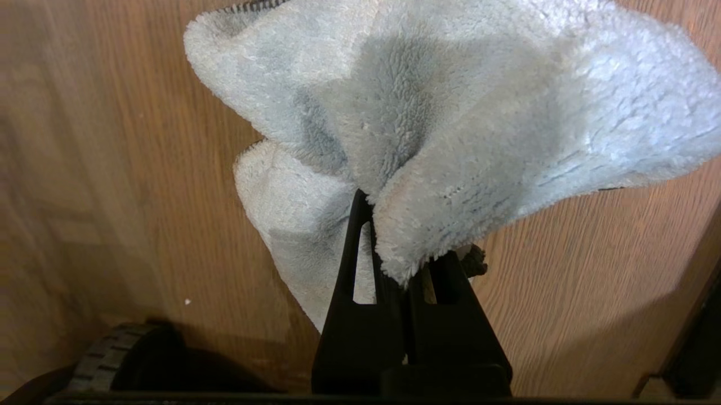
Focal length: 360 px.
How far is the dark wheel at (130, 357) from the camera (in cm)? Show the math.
Actual span ~ 12.3 cm
Edges: (82, 357), (184, 357)
Apparent span = 184 - 82 = 102 px
Depth = focal length * actual span / apparent span = 360 * 12.3 / 102 = 43.4 cm
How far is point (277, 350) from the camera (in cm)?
50.1
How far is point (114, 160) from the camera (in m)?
0.407
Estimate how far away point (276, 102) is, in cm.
12.1
